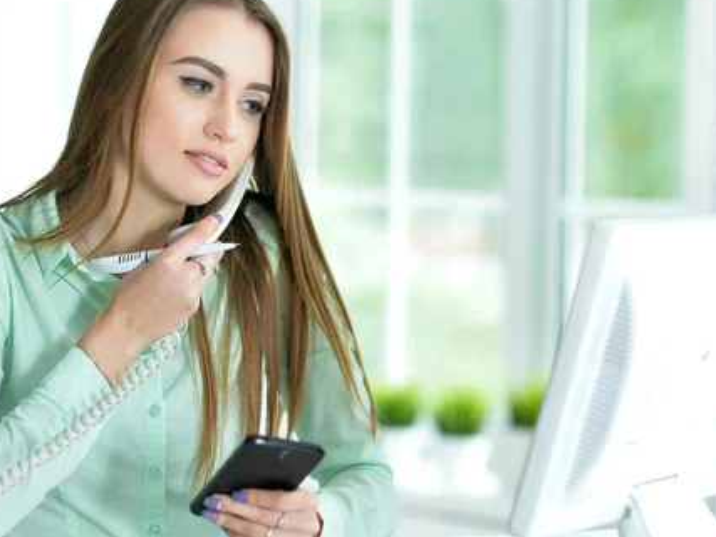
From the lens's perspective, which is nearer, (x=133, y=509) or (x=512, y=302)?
(x=133, y=509)

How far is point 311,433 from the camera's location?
3447 mm

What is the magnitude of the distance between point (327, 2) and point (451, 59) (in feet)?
1.56

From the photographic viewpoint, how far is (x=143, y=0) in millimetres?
3287

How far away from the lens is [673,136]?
595 cm

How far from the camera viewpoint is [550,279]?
20.6ft

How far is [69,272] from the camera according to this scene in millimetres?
3286

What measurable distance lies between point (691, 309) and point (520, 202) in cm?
385

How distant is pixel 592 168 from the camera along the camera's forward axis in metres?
6.17

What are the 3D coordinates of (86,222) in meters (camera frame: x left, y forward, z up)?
(0.36, 3.33, 0.06)

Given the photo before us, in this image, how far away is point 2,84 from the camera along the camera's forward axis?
620 cm

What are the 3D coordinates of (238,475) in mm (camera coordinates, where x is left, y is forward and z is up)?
(123, 2624, -213)

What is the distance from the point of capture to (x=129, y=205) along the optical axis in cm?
340

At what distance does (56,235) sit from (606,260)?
3.71 ft

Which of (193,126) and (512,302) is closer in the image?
(193,126)

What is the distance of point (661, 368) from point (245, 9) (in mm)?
1084

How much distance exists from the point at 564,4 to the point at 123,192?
3039 mm

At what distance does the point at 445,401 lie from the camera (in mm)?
6191

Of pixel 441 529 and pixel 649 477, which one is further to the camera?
pixel 441 529

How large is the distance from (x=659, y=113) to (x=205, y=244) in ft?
10.1

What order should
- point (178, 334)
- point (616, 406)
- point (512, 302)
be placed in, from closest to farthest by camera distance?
point (616, 406), point (178, 334), point (512, 302)

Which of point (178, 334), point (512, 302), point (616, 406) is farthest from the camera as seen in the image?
point (512, 302)

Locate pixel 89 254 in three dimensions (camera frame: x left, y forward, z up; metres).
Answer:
(0.35, 3.34, 0.02)
